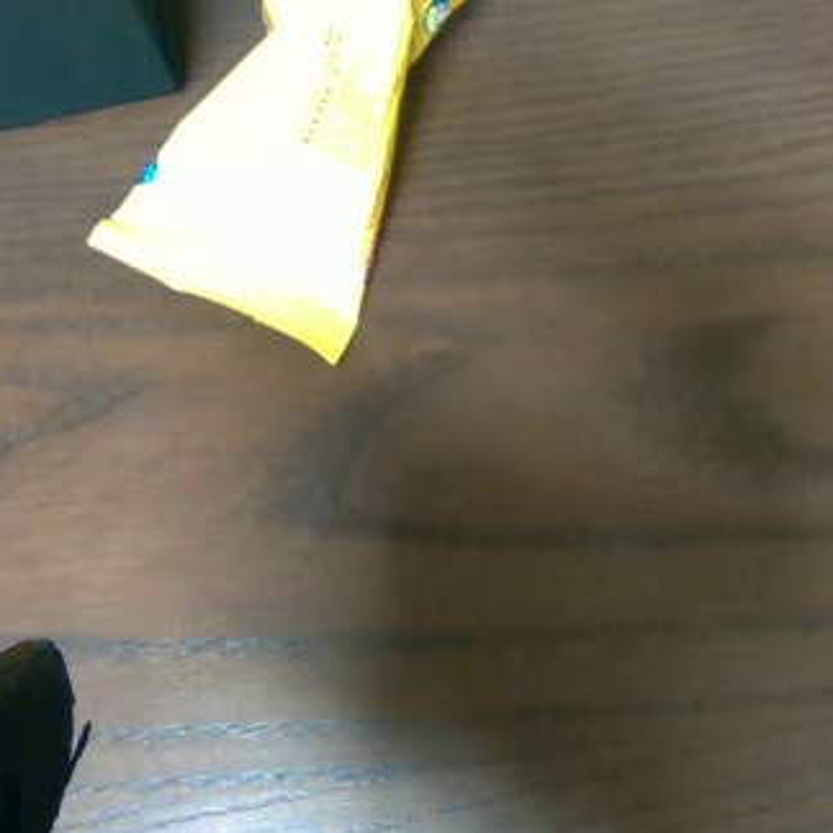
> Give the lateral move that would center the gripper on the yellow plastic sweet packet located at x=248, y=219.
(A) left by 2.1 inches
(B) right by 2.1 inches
A
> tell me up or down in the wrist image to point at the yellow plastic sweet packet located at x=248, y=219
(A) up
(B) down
A
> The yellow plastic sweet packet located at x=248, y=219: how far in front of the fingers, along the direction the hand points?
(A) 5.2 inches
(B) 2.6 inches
A
